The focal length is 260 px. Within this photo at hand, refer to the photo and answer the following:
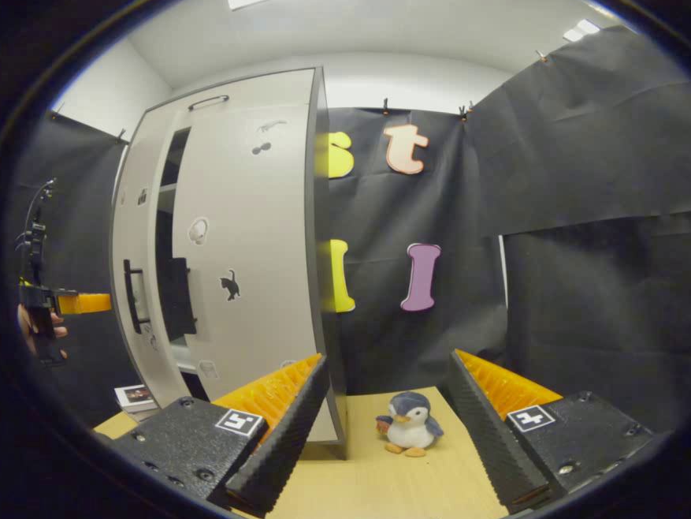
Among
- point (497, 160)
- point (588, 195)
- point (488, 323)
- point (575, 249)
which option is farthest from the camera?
point (488, 323)

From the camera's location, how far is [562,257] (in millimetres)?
555

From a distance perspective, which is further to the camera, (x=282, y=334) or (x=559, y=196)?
(x=559, y=196)

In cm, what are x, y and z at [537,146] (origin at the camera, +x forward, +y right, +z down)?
(56.5, 61.1, -42.7)

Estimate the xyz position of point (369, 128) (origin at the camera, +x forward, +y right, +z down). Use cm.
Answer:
(100.5, 9.2, -67.4)

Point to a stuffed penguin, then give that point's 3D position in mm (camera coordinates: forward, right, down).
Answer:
(409,434), at (465, 137, 492)

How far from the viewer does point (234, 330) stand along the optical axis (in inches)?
17.20

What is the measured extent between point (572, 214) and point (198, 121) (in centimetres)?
101.5

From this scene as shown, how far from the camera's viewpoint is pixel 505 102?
652 mm

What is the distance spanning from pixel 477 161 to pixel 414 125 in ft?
1.162

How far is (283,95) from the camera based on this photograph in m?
0.429

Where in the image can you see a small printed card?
(135, 397)

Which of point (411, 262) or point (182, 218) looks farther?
point (411, 262)

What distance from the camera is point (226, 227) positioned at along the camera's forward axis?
0.429m

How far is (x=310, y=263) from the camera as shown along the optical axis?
429 mm

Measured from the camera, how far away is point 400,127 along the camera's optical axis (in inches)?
39.11

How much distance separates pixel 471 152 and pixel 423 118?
30.0 centimetres

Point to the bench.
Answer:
(395, 481)

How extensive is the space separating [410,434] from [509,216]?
34.42 inches

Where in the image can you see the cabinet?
[245,282]

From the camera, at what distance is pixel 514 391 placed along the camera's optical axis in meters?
0.082
